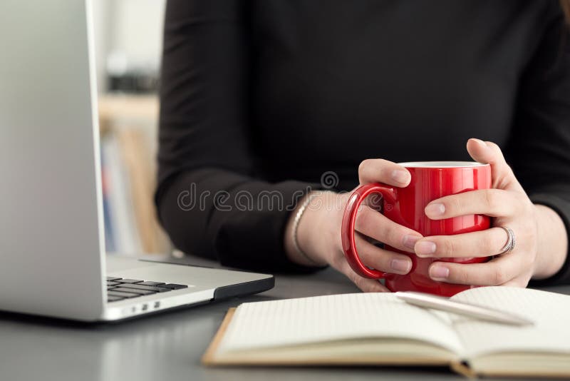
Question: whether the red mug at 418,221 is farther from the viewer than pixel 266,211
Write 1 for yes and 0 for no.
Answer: 0

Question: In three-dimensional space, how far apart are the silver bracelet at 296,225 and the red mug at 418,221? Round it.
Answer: 16 centimetres

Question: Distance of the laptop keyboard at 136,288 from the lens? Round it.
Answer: 70 centimetres

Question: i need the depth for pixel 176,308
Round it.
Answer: 69 centimetres

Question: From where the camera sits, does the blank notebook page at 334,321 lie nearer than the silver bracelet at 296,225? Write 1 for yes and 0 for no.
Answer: 1

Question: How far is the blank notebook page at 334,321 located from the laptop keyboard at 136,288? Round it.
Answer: 16 centimetres

